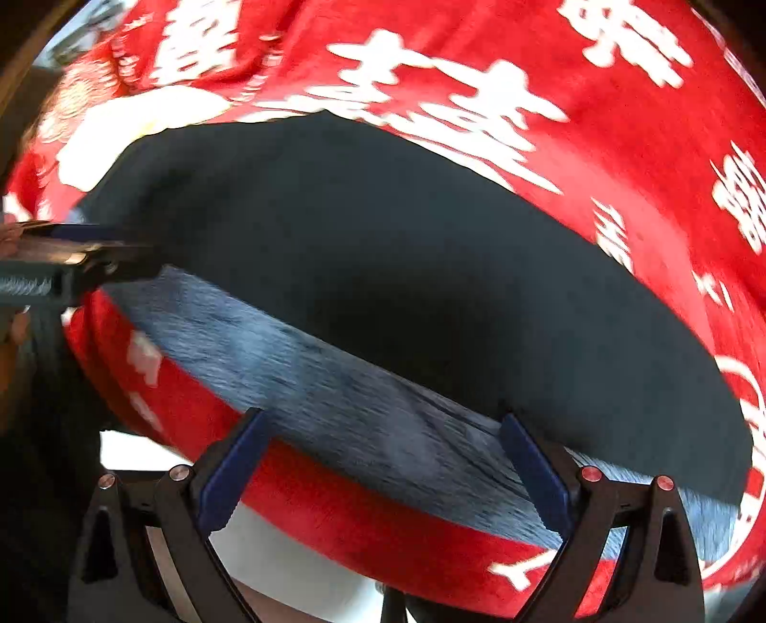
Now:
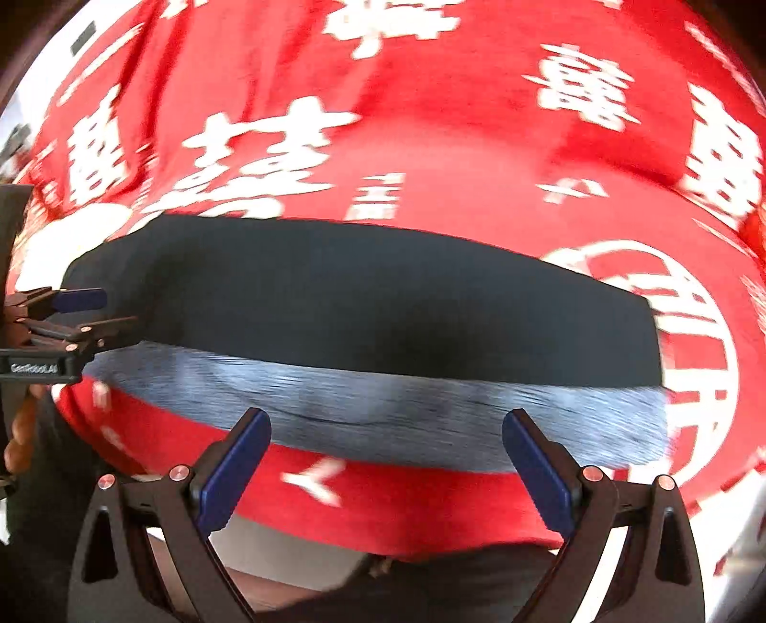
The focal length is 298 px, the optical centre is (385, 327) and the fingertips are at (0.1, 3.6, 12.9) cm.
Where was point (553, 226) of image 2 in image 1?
[706, 324]
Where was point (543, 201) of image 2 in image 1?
[698, 292]
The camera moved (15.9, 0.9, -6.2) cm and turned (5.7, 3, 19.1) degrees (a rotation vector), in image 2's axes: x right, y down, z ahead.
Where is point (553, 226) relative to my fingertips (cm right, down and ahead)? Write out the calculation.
In image 1: (706, 324)
Lens distortion: too large to triangulate
Estimated depth ≈ 23.2 cm
Right of the camera ≈ 15.6 cm
Down from the camera ≈ -9.3 cm
From the fingertips = (right, down, depth) - fingertips = (15.6, -9.3, 23.2) - (0.1, 3.6, 12.9) = (15.5, -12.9, 10.3) cm
Between the fingers? no
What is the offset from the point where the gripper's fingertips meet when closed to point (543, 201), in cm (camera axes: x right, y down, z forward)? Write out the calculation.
In image 1: (698, 292)
Lens distortion: too large to triangulate
Estimated depth ≈ 25.6 cm
Right of the camera ≈ 16.3 cm
Down from the camera ≈ -13.0 cm
From the fingertips = (right, down, depth) - fingertips = (16.3, -13.0, 25.6) - (0.1, 3.6, 12.9) = (16.2, -16.6, 12.7) cm
Between the fingers? no
